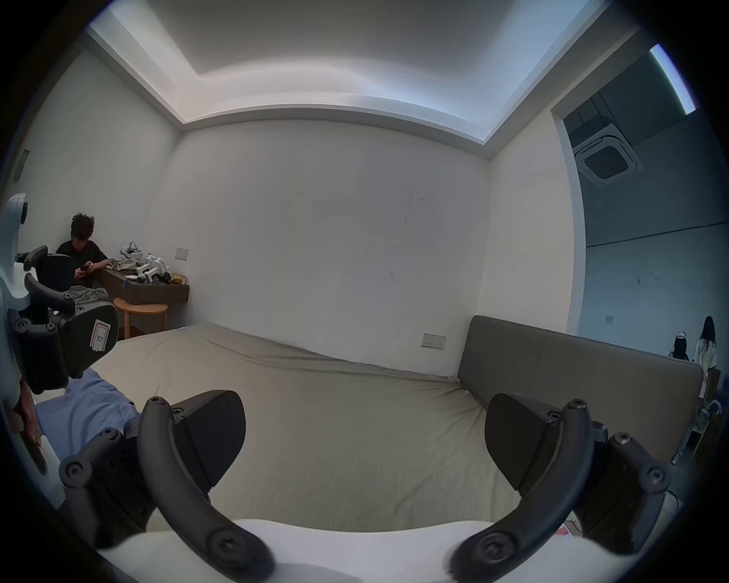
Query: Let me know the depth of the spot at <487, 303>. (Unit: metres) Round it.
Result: around 1.3 meters
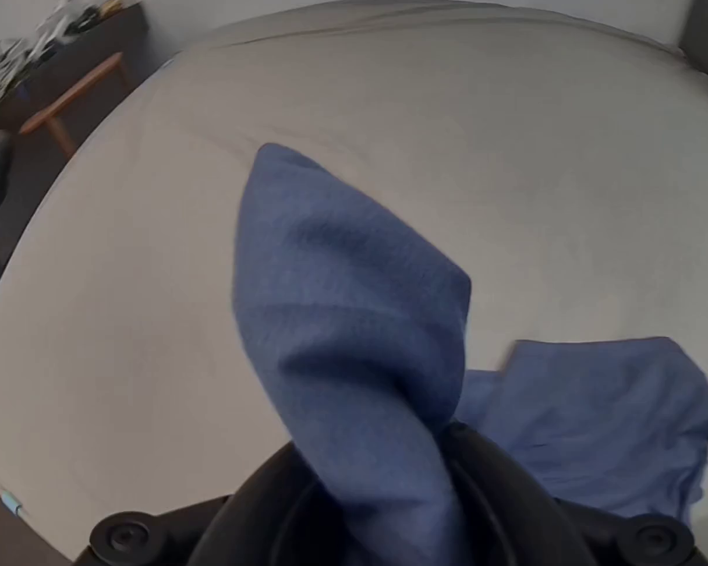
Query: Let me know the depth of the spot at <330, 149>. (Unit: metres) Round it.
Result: around 0.4 meters
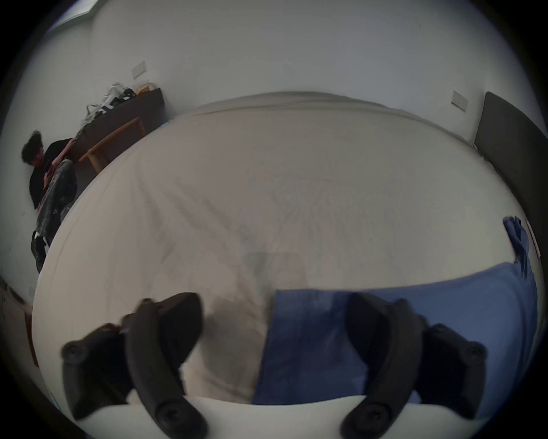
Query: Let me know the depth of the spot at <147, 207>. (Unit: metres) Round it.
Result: around 0.2 meters
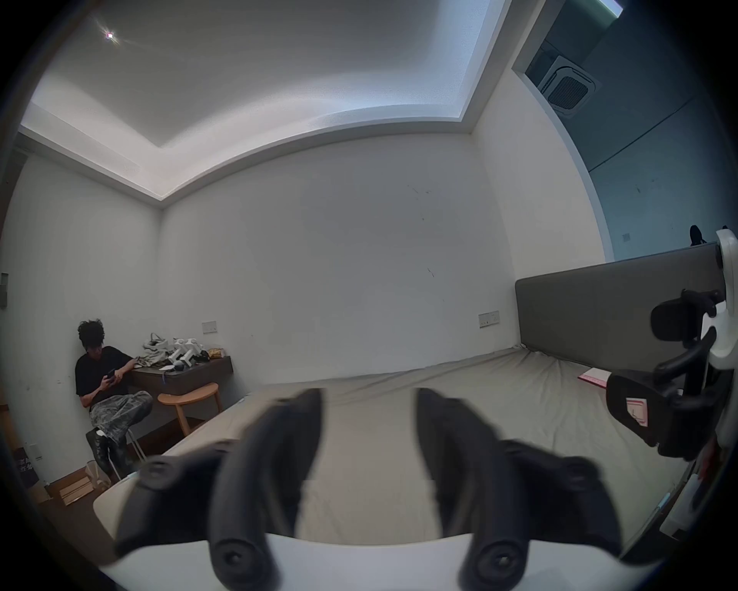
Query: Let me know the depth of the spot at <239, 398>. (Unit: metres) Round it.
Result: around 1.5 meters
